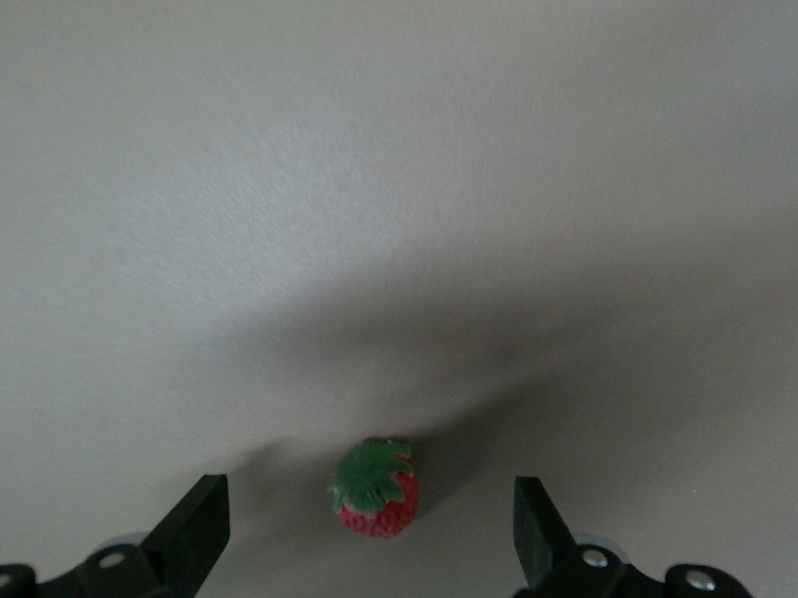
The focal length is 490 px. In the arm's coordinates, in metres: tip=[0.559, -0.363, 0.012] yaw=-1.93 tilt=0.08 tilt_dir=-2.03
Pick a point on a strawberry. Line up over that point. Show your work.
Strawberry: pixel (375, 485)
Where the gripper would land: (372, 486)
Offset right in the image ≈ 0.001 m
Offset up in the image ≈ -0.001 m
Image right, in the arm's axes = (cos(yaw), sin(yaw)) = (cos(-1.93), sin(-1.93)) = (-0.352, -0.936)
Image up, in the arm's axes = (-sin(yaw), cos(yaw)) = (0.936, -0.352)
Move = offset right × image right + offset up × image up = 0.001 × (-0.352, -0.936) + (-0.001) × (0.936, -0.352) = (-0.001, -0.001) m
New position = tip + move = (0.559, -0.363) + (-0.001, -0.001) = (0.558, -0.364) m
Distance to move = √((-0.001)² + (-0.001)²) = 0.001 m
Lined up before the move (within 0.02 m)? 0.001 < 0.02, so yes
